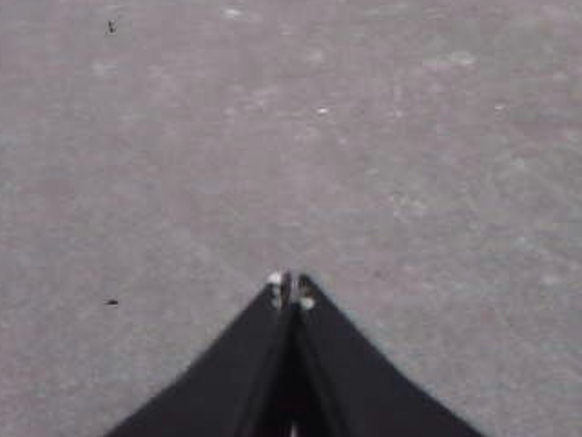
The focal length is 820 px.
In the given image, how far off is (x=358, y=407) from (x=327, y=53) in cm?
41.3

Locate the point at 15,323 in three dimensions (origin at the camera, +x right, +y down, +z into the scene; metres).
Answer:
(-0.100, 0.038, 0.306)

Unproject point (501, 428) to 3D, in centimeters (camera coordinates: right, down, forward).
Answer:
(6.8, 6.7, 27.4)

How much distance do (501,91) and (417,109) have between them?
0.05 meters

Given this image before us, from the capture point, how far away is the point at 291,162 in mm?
394

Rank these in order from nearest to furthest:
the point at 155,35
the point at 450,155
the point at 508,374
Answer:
the point at 508,374
the point at 450,155
the point at 155,35

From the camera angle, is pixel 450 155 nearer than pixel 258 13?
Yes

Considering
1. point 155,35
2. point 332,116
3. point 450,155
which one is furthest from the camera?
point 155,35

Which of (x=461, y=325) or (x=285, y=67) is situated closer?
(x=461, y=325)

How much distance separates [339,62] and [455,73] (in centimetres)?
6.7

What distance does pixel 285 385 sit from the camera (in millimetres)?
120

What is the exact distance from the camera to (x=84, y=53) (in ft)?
1.57

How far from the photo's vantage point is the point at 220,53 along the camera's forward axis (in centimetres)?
48.3

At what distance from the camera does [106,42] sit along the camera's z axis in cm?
49.4

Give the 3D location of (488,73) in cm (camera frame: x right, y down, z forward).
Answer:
(11.4, -8.4, 47.0)

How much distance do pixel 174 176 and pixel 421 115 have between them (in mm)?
137

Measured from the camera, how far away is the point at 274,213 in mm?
362

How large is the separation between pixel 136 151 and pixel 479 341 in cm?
18.7

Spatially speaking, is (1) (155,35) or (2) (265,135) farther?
(1) (155,35)

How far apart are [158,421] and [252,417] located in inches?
0.43

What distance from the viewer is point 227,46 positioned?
49.3cm

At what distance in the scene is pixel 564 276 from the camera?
0.33m

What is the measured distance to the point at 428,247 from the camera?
0.34m
